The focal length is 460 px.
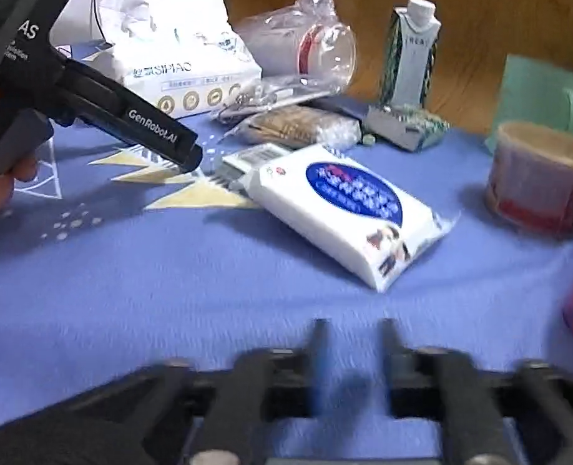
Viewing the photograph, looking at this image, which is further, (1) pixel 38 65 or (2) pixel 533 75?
(2) pixel 533 75

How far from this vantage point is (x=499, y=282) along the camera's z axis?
0.18 meters

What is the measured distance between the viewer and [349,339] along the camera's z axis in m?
0.15

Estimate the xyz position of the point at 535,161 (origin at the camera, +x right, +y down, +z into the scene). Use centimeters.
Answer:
(11.9, -3.4, 19.8)

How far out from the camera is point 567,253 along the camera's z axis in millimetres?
207

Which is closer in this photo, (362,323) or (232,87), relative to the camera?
(362,323)

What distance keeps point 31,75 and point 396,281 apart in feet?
0.57

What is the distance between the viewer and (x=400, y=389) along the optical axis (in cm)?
8.6

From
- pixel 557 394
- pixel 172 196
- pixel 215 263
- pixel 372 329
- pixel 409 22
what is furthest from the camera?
pixel 409 22

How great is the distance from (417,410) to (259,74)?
388 mm

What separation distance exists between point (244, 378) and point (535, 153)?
0.18m

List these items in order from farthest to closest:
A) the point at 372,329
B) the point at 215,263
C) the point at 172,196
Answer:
1. the point at 172,196
2. the point at 215,263
3. the point at 372,329

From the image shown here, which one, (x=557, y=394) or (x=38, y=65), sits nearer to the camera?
(x=557, y=394)

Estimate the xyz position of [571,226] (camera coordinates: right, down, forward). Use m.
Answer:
(0.147, -0.003, 0.207)

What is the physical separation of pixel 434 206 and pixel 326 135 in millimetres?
103

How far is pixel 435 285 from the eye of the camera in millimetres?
177

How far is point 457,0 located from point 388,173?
256 millimetres

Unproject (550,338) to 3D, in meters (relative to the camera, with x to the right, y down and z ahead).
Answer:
(0.097, 0.041, 0.149)

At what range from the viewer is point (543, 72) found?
0.30 meters

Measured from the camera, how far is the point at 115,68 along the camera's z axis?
31.8 centimetres

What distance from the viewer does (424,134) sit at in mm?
344

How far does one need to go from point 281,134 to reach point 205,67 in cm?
11.5

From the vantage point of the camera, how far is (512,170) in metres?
0.21
